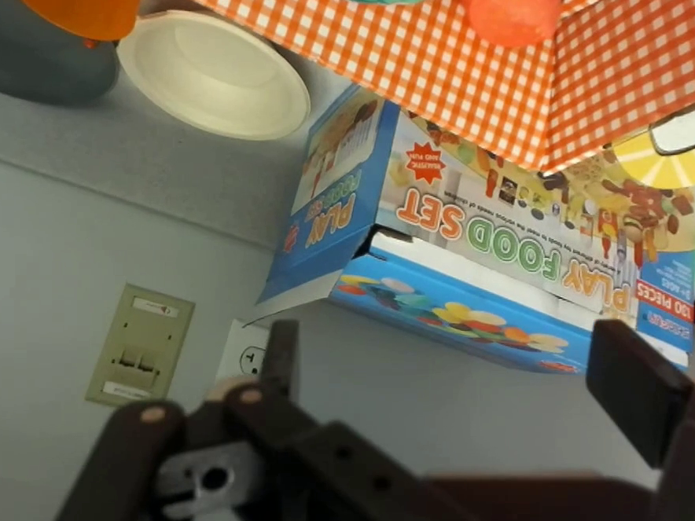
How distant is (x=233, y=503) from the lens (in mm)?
115

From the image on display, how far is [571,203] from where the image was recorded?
16.86 inches

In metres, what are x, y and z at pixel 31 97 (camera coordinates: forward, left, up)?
(0.527, 0.292, 0.151)

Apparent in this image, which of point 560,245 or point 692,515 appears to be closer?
point 692,515

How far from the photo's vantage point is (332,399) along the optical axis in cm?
60.9

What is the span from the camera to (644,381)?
13.6 centimetres

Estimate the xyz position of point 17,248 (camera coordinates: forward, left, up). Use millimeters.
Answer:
(520, 302, 11)

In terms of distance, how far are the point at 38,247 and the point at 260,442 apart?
0.507 m

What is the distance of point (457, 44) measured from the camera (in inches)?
13.49

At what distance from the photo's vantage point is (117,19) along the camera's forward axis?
36.0 cm

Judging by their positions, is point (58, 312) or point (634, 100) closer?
point (634, 100)

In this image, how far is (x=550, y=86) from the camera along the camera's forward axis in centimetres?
36.6

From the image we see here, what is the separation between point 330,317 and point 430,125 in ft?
0.970

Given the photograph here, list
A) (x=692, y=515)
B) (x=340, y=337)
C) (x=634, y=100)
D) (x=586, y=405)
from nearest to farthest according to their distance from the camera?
(x=692, y=515), (x=634, y=100), (x=340, y=337), (x=586, y=405)

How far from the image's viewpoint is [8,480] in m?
0.491

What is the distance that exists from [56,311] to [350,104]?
0.327m

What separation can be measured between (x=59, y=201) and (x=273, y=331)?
471 mm

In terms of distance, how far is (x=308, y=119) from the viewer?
1.742ft

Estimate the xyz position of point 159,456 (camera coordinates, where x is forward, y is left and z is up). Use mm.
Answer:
(98, 32, -34)

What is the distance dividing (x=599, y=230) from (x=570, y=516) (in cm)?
38.8

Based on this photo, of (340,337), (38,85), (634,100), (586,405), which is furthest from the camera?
(586,405)

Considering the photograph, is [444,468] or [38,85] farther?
[444,468]

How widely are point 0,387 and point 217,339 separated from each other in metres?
0.193
